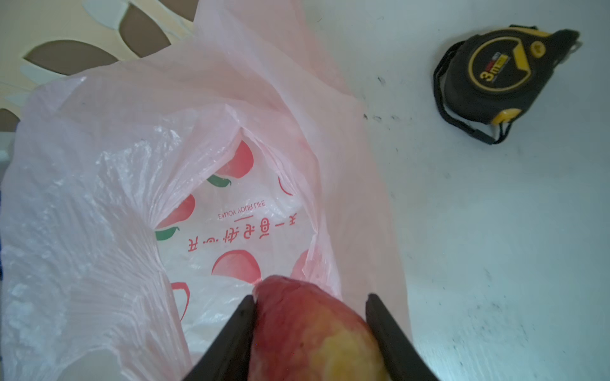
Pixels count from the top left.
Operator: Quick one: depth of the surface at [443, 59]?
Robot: 19.6 cm from the camera.
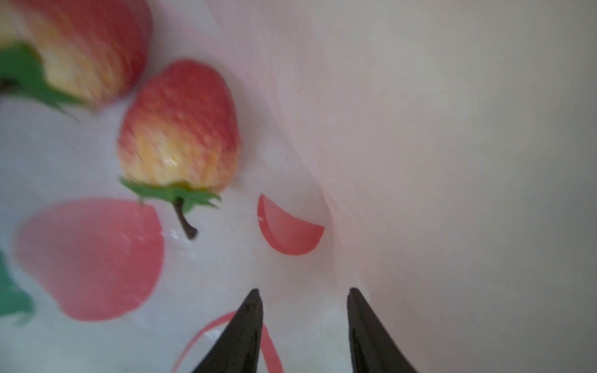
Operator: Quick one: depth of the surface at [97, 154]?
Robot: 10.9 cm from the camera.
